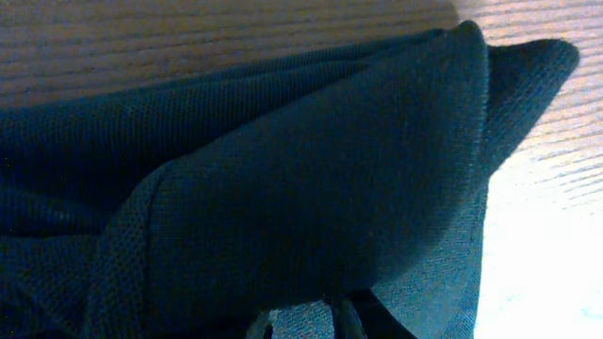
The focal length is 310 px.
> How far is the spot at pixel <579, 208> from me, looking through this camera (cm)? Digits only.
14.9
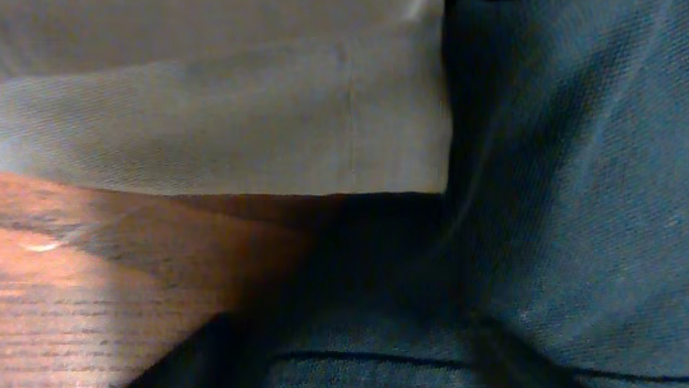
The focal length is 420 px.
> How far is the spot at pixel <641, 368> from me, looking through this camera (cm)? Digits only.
12.1
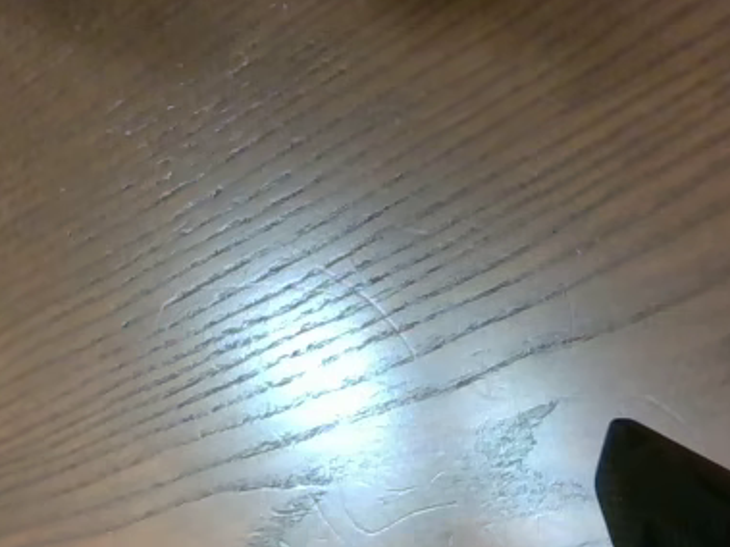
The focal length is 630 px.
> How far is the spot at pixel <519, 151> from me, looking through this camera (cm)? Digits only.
16.1
